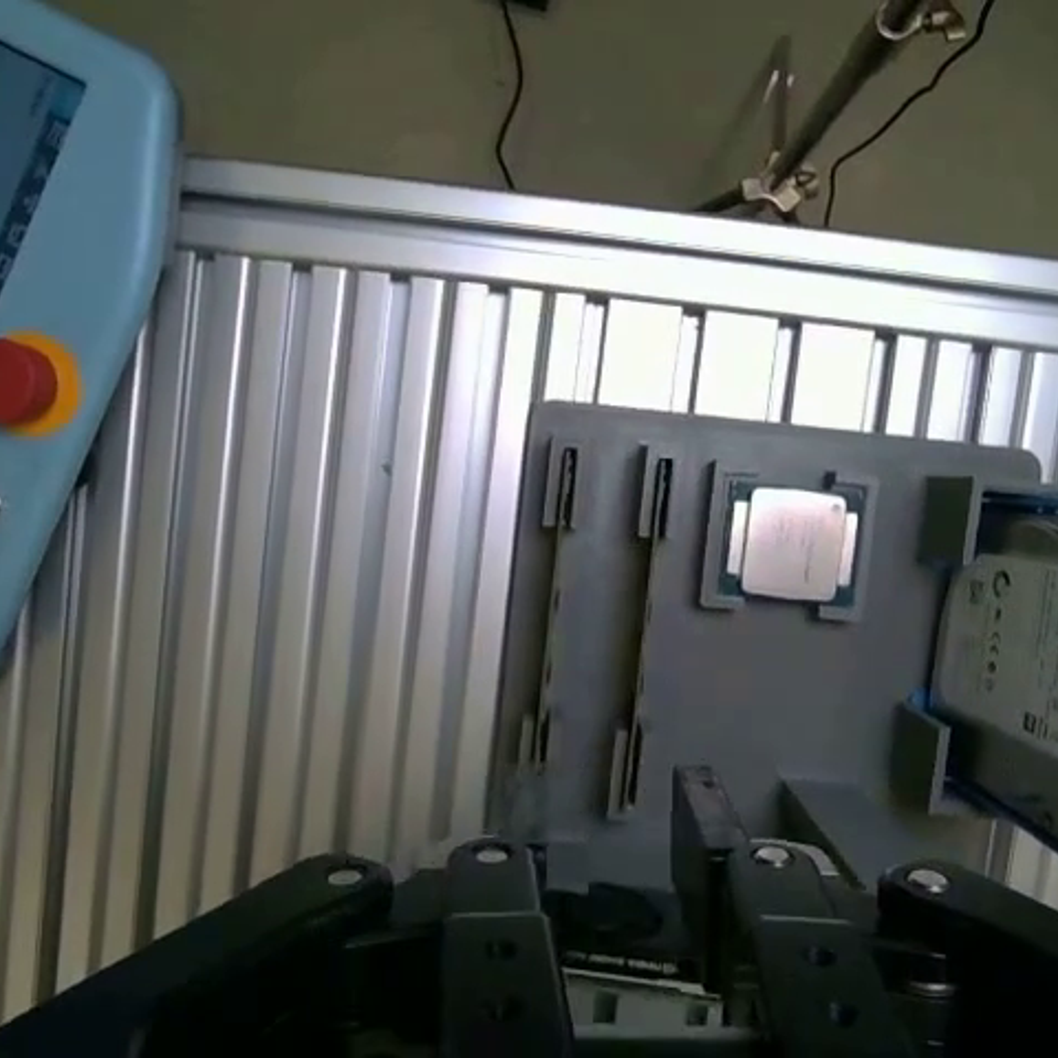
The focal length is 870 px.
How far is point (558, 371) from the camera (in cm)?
35.3
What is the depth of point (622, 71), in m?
1.16
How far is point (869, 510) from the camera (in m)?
0.34
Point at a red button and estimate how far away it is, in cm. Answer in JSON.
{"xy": [3, 380], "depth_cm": 29.2}
